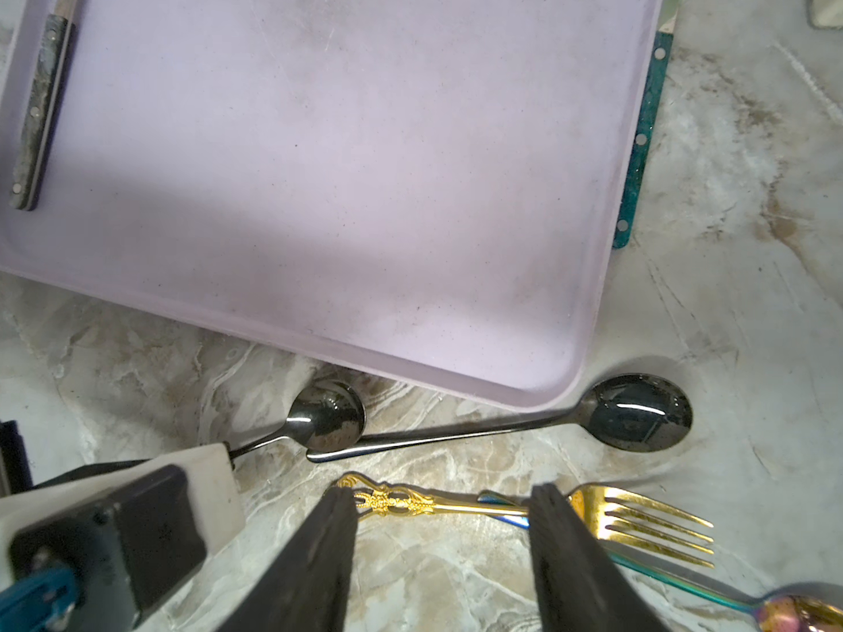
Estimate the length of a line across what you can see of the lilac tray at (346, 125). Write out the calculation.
Physical size ≈ 39.1 cm
Edges: (11, 57), (622, 183)
Size in the image = √((622 − 11)² + (183 − 57)²) = 624 px
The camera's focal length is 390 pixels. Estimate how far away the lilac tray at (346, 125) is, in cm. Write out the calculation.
Distance = focal length × physical size ÷ size in the image = 390 × 39.1 ÷ 624 = 24.4 cm
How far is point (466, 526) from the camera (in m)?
0.22
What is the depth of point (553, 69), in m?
0.23
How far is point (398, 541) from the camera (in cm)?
22.4
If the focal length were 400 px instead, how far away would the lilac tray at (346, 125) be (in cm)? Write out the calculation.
Distance = focal length × physical size ÷ size in the image = 400 × 39.1 ÷ 624 = 25.1 cm
